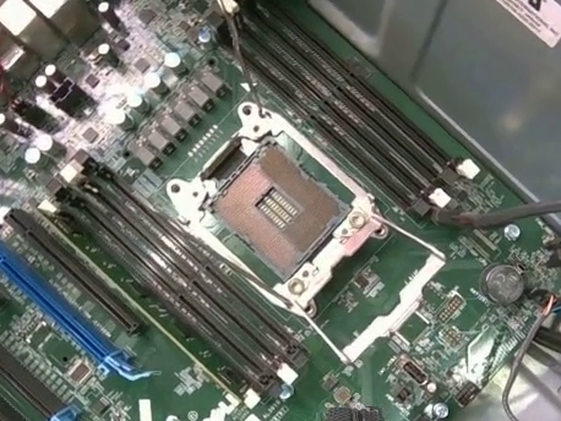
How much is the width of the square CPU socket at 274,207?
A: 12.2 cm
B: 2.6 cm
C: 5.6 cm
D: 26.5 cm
C: 5.6 cm
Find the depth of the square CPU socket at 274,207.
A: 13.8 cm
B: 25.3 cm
B: 25.3 cm
